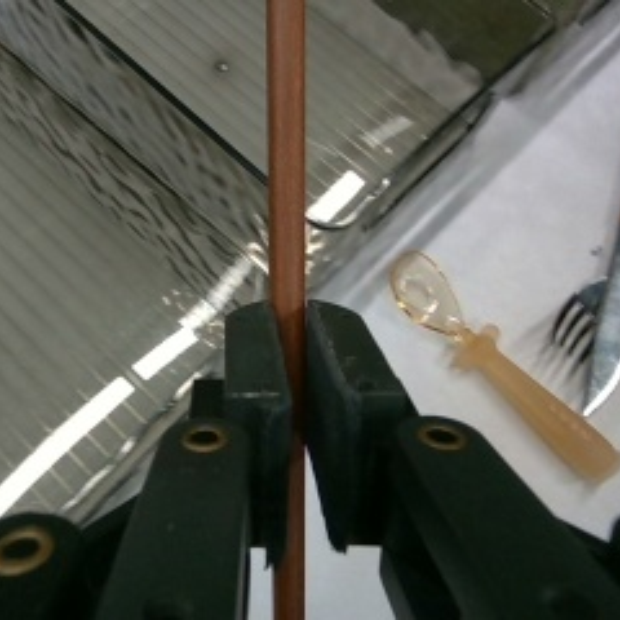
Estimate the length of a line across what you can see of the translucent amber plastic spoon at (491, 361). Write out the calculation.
Real span ~ 13.0 cm
Edge pixels: (394, 264), (608, 477)
Span in pixels = sqrt((608 - 394)**2 + (477 - 264)**2) = 302 px
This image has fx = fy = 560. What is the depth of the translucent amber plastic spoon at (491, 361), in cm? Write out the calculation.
Depth = focal length * real span / span in pixels = 560 * 13.0 / 302 = 24.1 cm
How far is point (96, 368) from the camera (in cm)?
25.0
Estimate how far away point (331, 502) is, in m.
0.08
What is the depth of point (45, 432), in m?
0.24
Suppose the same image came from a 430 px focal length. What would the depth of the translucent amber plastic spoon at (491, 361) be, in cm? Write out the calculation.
Depth = focal length * real span / span in pixels = 430 * 13.0 / 302 = 18.5 cm
